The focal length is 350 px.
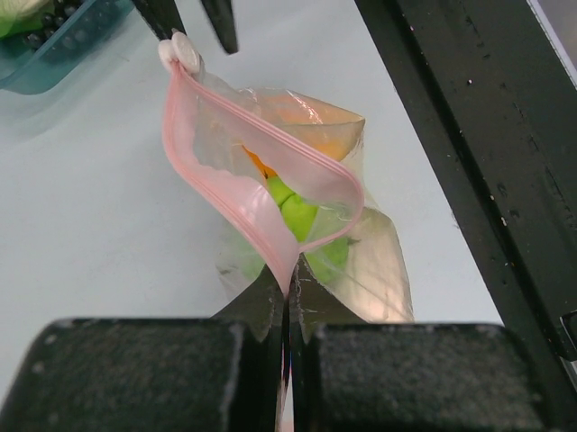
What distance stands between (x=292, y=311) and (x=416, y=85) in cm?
38.5

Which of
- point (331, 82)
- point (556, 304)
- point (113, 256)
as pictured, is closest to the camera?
point (556, 304)

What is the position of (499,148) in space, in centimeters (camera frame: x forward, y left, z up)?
(37.1, -22.1, 7.4)

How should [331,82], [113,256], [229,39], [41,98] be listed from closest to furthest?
1. [229,39]
2. [331,82]
3. [113,256]
4. [41,98]

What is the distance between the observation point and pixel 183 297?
16.79 inches

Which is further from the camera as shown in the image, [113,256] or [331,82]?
[113,256]

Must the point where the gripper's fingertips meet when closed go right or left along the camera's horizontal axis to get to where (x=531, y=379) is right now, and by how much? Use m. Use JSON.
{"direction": "right", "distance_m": 0.024}

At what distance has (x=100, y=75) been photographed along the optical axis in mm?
482

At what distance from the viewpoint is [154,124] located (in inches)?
18.01

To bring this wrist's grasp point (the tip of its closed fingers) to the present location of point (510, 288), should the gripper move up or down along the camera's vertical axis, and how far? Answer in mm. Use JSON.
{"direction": "down", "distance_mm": 55}

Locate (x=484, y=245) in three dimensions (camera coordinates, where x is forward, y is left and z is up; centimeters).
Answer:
(37.0, -20.4, -2.8)

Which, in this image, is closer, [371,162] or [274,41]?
[371,162]

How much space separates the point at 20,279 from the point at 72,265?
0.085 metres

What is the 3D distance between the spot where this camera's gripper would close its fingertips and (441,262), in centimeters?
27.9

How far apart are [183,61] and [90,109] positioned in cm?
42.0

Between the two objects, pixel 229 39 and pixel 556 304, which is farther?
pixel 556 304

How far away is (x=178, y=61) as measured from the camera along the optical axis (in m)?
0.142

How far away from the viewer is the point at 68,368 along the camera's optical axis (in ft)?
0.104

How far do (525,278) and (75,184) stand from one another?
1.822ft

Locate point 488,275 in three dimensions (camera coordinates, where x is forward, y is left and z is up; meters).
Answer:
(0.367, -0.206, -0.060)

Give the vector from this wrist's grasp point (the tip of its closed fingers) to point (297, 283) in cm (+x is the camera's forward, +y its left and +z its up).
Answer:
(-4.1, -0.4, -0.2)

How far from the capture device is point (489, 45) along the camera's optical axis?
38.2 cm

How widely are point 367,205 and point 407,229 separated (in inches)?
1.99

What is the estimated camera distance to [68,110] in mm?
487

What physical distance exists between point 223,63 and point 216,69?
1.1 centimetres

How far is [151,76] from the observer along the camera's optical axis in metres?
0.466

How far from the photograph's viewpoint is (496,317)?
1.177 feet
